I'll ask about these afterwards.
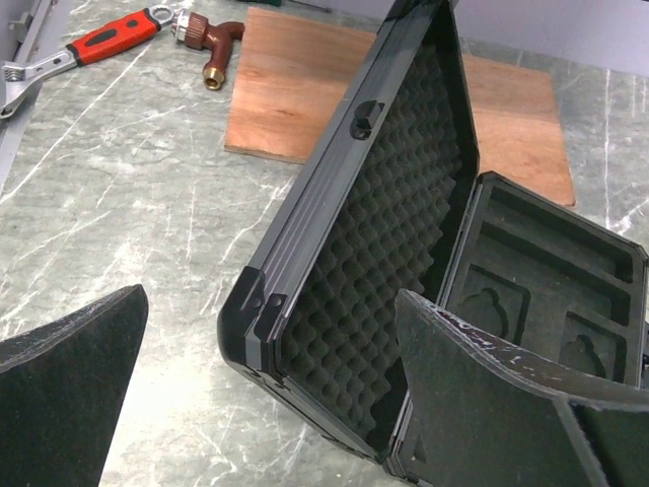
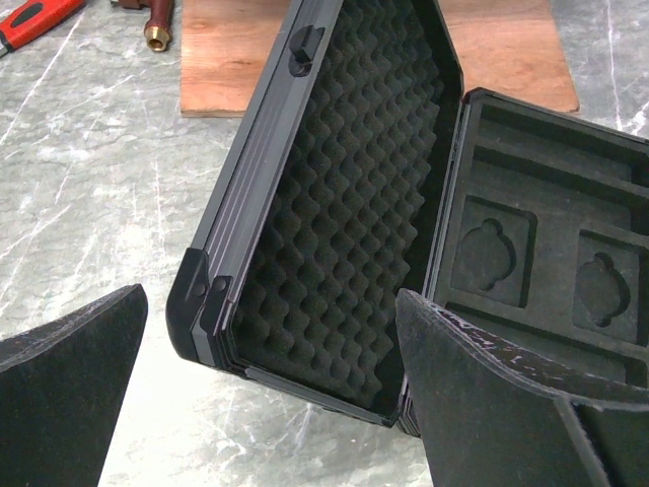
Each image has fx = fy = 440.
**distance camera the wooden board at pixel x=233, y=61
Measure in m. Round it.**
About 0.46 m from the camera.

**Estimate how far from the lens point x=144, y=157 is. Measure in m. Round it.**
Maybe 0.42 m.

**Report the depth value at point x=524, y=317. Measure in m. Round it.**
Maybe 0.37 m.

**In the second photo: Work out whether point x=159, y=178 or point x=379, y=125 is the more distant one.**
Point x=159, y=178 is the farther one.

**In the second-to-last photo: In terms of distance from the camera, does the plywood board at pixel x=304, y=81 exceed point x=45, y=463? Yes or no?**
Yes.

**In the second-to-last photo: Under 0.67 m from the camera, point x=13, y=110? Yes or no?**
Yes.

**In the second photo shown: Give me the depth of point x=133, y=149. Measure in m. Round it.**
Maybe 0.42 m.

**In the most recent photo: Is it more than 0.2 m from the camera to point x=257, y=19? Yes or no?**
Yes.

